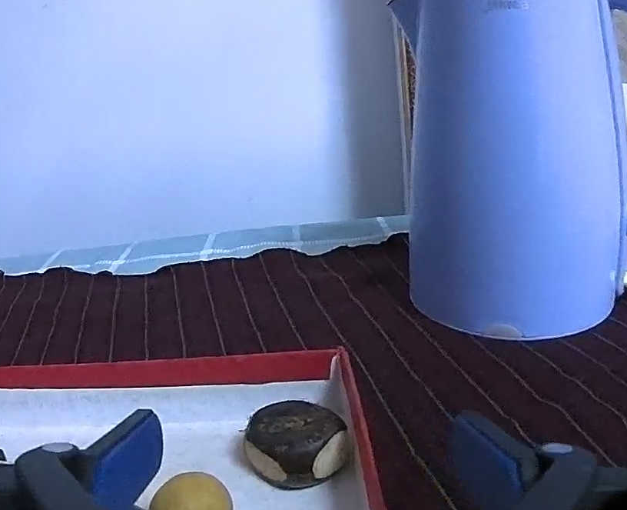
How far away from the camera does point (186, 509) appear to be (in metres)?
0.184

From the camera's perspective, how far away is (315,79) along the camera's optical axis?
0.777 meters

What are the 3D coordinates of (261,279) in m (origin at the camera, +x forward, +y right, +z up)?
(0.459, -0.042, -0.019)

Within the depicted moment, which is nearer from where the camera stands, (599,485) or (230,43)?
(599,485)

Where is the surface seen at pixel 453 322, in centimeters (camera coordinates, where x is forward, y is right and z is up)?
(35.9, 9.0, -4.3)

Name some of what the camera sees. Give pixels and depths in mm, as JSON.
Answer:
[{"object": "yellow ball", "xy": [193, 503], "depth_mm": 186}, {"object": "dark round fruit", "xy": [296, 445], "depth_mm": 217}, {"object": "blue kettle", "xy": [519, 138], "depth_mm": 314}]

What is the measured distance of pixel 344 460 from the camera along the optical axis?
0.743 feet

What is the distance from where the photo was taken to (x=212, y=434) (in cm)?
26.3

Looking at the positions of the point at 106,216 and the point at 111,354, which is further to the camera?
the point at 106,216

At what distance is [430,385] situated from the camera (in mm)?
296

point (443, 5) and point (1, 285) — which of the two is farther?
point (1, 285)

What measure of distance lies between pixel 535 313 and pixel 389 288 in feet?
0.419

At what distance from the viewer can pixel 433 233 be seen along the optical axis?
0.367m

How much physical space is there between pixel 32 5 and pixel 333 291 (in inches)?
27.53

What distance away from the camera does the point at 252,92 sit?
2.588ft

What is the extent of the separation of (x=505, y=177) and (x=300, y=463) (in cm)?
20.4

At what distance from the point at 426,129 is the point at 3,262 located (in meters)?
0.492

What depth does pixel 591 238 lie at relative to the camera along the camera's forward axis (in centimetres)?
32.7
